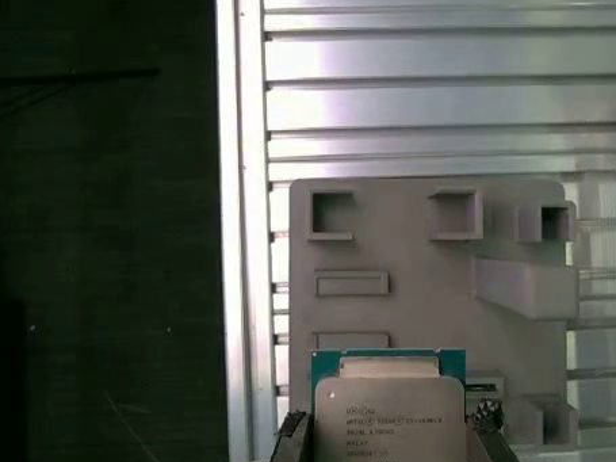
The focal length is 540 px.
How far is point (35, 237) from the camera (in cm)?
123.0
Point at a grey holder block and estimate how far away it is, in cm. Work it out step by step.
Pixel: (542, 291)
Edge pixels: (523, 315), (527, 261)
Span in pixels = √((527 - 523)² + (315 - 261)²) = 54 px
True span ≈ 2.9 cm
Distance from the camera = focal length · true span / span in pixels = 540 · 2.9 / 54 = 29.0 cm
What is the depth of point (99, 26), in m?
1.240
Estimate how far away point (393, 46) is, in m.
0.430
